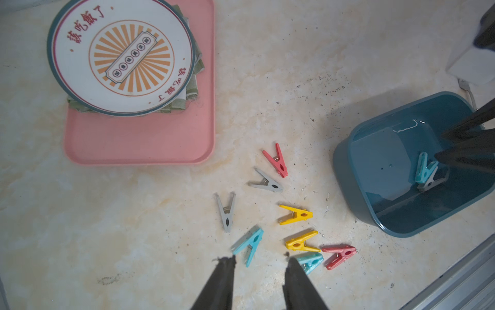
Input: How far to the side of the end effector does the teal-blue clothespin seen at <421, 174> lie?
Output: Right by 30.1 cm
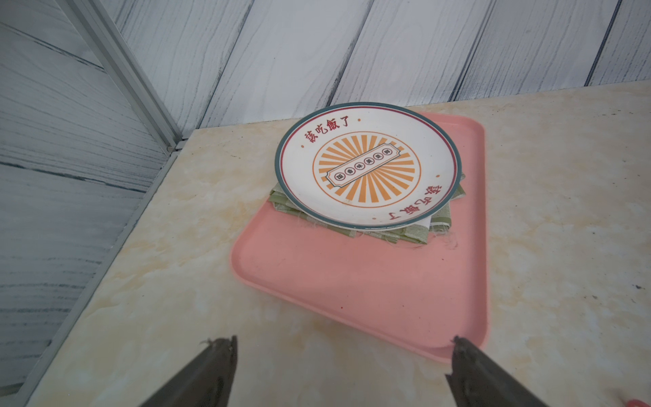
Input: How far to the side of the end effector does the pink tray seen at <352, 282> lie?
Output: Right by 1.7 cm
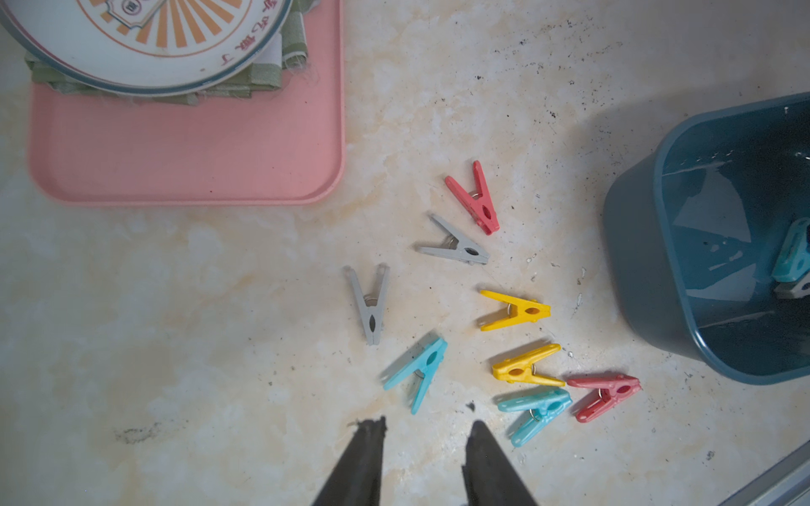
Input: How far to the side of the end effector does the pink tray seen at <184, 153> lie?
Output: Left by 17.5 cm
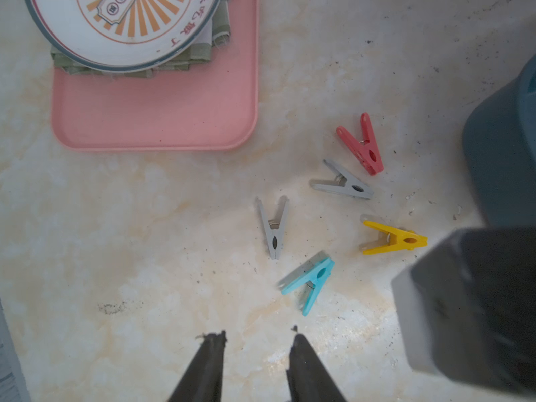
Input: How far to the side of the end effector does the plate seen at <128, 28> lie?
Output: Left by 12.1 cm
